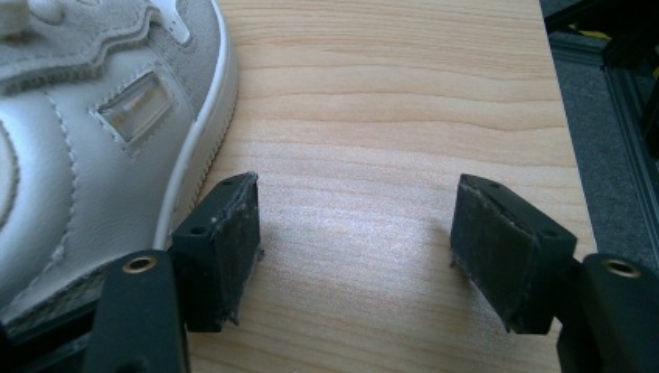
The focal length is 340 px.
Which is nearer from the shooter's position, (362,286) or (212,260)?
(212,260)

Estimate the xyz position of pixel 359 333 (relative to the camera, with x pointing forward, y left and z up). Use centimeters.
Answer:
(9.4, -0.9, -4.1)

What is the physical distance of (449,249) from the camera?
10.5 cm

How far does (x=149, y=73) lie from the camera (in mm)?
85

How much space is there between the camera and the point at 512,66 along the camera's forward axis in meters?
0.143

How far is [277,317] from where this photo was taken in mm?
96

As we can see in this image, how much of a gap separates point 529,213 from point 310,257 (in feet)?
0.198

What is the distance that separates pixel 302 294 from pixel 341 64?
9.5cm

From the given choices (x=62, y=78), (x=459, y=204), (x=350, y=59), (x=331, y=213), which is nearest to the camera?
(x=62, y=78)

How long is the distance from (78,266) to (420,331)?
0.083 meters

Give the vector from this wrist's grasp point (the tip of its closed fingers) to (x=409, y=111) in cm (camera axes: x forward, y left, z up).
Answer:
(1.9, -2.3, 3.8)

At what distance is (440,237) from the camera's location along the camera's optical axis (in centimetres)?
10.7

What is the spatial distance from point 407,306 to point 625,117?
2.738 feet

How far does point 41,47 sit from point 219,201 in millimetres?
43

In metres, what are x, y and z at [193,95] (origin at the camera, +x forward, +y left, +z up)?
(0.101, 0.040, 0.028)

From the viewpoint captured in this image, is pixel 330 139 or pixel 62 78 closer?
pixel 62 78

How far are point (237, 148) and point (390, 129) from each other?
57 millimetres

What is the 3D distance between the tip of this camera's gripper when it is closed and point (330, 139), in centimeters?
3.0

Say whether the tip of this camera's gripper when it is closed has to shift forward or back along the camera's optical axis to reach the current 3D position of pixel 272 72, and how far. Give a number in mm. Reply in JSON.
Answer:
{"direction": "forward", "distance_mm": 28}

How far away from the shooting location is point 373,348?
92mm

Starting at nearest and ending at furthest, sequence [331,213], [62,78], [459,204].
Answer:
1. [62,78]
2. [459,204]
3. [331,213]

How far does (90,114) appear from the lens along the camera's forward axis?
67mm

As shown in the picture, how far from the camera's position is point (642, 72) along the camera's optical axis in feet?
2.389

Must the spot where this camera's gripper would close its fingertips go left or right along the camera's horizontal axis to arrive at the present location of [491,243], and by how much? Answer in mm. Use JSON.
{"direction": "right", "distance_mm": 28}

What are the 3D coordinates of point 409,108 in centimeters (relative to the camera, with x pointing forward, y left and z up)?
(13.2, -3.2, 3.1)

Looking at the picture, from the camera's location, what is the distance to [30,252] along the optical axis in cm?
5.5

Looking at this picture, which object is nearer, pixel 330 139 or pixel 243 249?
pixel 243 249
